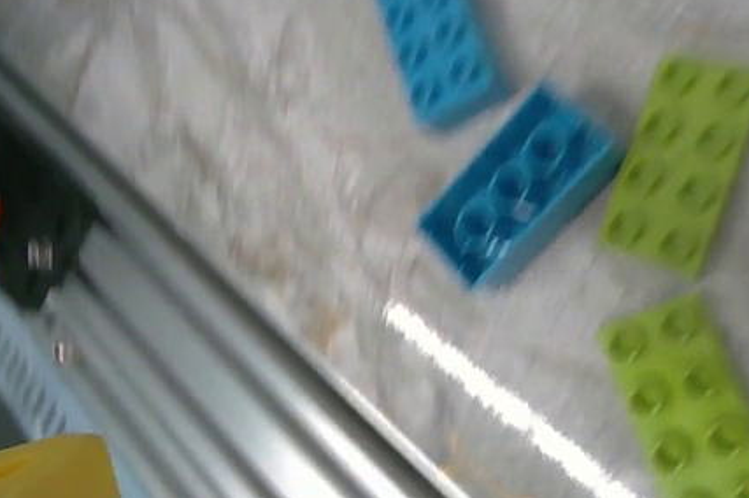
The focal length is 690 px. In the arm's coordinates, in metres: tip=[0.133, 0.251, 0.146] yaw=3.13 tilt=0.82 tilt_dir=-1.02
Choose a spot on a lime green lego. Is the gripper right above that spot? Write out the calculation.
Lime green lego: pixel (697, 426)
Where the gripper would land: (646, 401)
Gap right in the image ~ 0.012 m
Gap up in the image ~ -0.007 m
Image right, in the arm's axes = (cos(yaw), sin(yaw)) = (cos(3.13), sin(3.13)) = (-1.000, 0.012)
Image up, in the arm's axes = (-sin(yaw), cos(yaw)) = (-0.012, -1.000)
Move = gap right * image right + gap up * image up = 0.012 * (-1.000, 0.012) + (-0.007) * (-0.012, -1.000) = (-0.012, 0.007) m
Goal = tip + move = (0.133, 0.251) + (-0.012, 0.007) = (0.121, 0.258) m
Distance to move = sqrt((-0.012)**2 + 0.007**2) = 0.014 m
Lined up (within 0.02 m)? 0.014 < 0.02, so yes
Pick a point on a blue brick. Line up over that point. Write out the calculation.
Blue brick: pixel (548, 160)
Where the gripper would land: (646, 401)
Gap right in the image ~ -0.022 m
Gap up in the image ~ 0.073 m
Image right, in the arm's axes = (cos(yaw), sin(yaw)) = (cos(3.13), sin(3.13)) = (-1.000, 0.012)
Image up, in the arm's axes = (-sin(yaw), cos(yaw)) = (-0.012, -1.000)
Move = gap right * image right + gap up * image up = -0.022 * (-1.000, 0.012) + 0.073 * (-0.012, -1.000) = (0.021, -0.073) m
Goal = tip + move = (0.133, 0.251) + (0.021, -0.073) = (0.154, 0.178) m
Distance to move = sqrt(0.021**2 + (-0.073)**2) = 0.076 m
Lined up already (within 0.02 m)? 0.076 >= 0.02, so no
